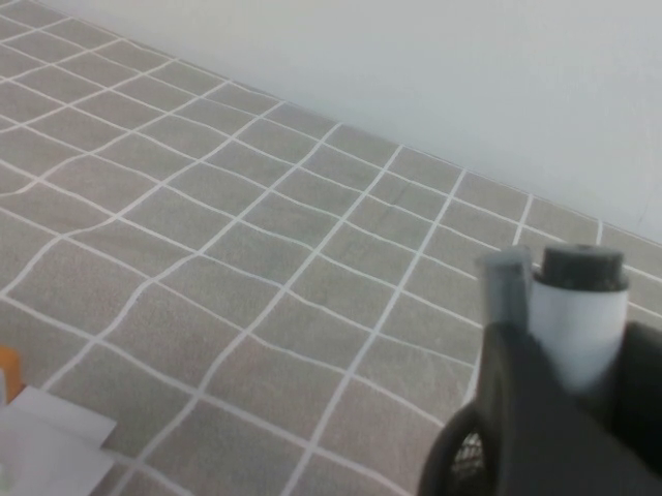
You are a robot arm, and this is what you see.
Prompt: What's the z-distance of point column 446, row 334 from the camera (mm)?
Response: around 301 mm

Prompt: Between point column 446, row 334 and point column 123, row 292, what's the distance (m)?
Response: around 0.150 m

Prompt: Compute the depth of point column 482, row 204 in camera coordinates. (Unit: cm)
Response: around 42.1 cm

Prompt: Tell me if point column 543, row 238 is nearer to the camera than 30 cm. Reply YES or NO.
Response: NO

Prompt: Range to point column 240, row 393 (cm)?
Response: around 24.5 cm

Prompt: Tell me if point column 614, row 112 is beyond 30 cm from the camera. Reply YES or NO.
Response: YES

